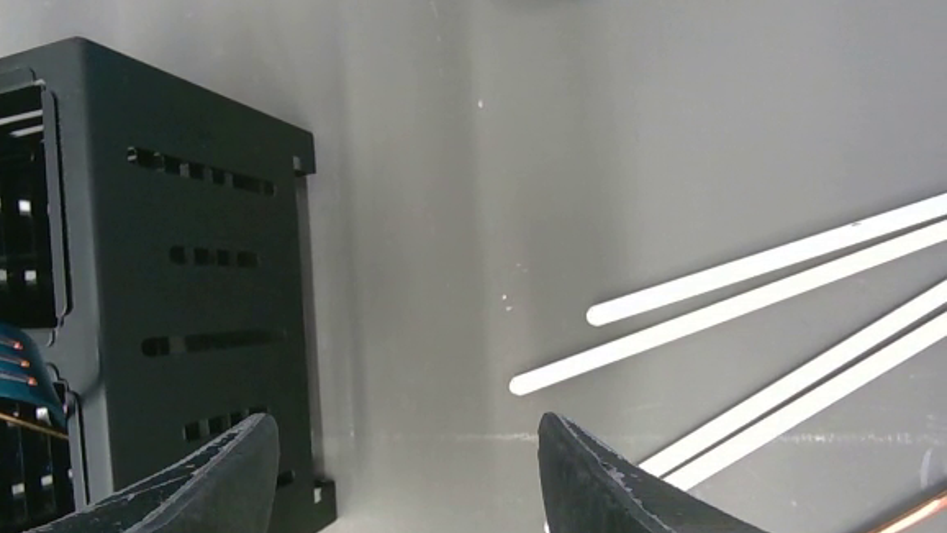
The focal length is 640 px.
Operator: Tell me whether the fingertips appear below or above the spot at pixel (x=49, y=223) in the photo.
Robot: below
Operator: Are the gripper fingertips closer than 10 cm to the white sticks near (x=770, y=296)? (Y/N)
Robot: N
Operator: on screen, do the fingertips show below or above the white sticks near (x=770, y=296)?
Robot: below
